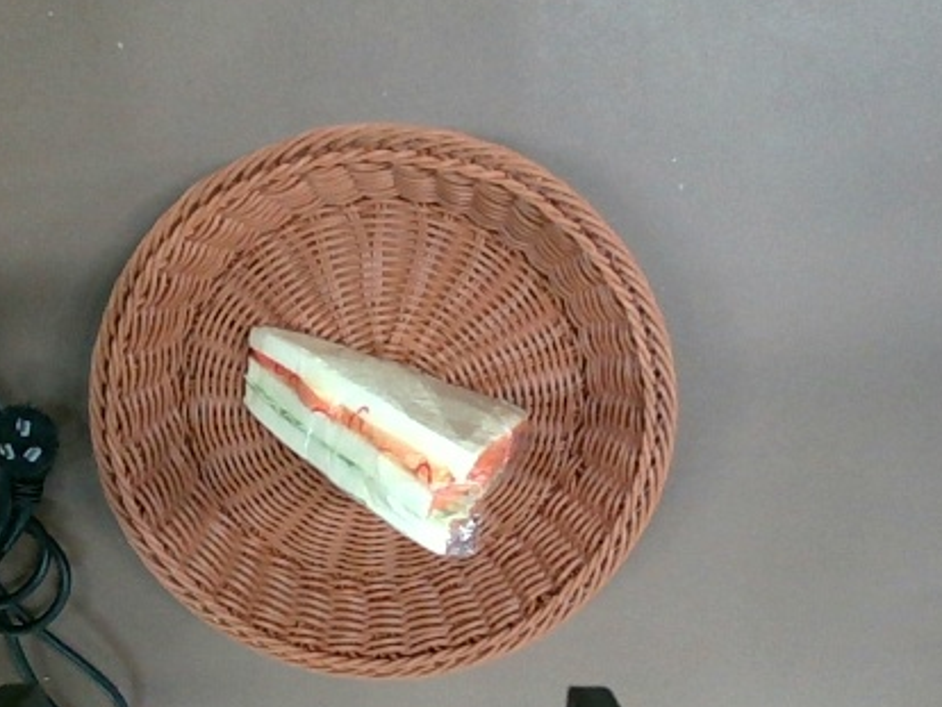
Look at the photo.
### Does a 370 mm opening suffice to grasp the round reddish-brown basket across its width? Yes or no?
yes

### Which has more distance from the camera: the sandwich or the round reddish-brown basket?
the round reddish-brown basket

